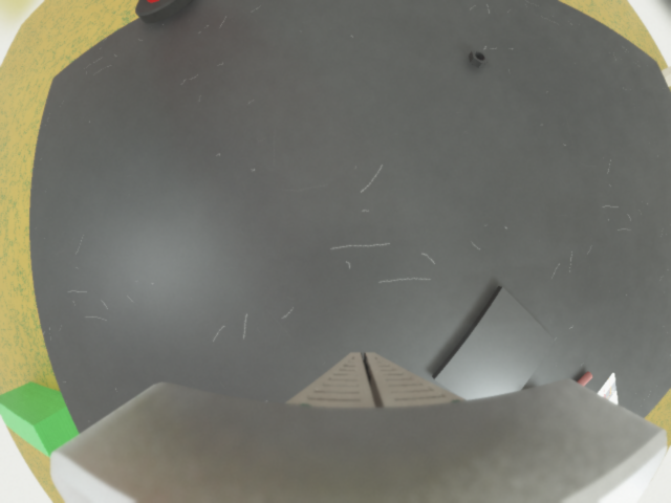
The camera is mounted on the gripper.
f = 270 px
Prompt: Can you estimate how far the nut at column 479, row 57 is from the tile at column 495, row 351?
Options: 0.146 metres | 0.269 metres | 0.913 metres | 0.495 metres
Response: 0.269 metres

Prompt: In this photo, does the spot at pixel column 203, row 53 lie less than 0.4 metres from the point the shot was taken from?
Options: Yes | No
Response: Yes

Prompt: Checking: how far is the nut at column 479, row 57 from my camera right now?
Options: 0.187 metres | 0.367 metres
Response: 0.187 metres

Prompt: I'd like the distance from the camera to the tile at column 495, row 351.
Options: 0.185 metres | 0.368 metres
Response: 0.185 metres

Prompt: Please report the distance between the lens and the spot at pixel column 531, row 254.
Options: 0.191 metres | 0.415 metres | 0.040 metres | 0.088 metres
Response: 0.191 metres

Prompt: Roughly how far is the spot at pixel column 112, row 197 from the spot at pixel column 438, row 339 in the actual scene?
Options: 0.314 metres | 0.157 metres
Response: 0.314 metres

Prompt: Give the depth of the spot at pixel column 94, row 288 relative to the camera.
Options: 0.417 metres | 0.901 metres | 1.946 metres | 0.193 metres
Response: 0.193 metres

